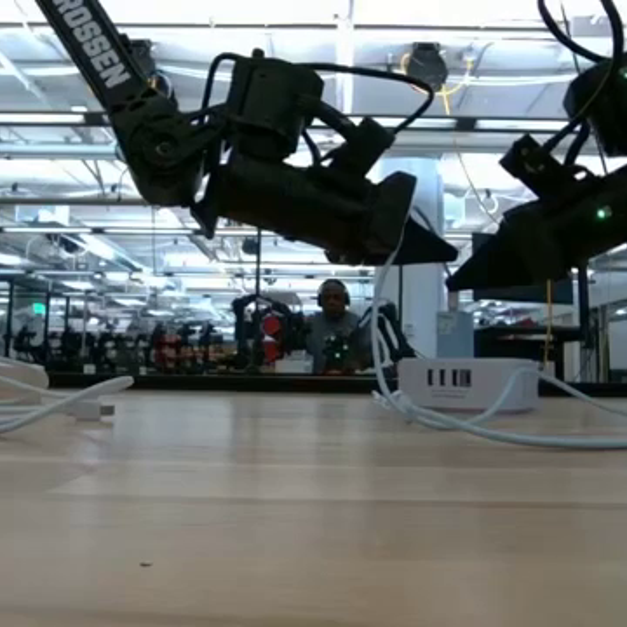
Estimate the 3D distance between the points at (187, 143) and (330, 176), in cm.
11.3
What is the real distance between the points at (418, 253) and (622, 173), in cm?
16.2
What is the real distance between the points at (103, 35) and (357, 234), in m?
0.24
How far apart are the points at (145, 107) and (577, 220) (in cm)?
33.6
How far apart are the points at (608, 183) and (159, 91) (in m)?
0.34
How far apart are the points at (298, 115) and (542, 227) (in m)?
0.21
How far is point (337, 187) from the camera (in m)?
0.45
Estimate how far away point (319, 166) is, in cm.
44.7
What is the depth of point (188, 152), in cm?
42.0
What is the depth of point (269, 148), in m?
0.47
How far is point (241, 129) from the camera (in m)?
0.45
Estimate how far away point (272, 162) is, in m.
0.45
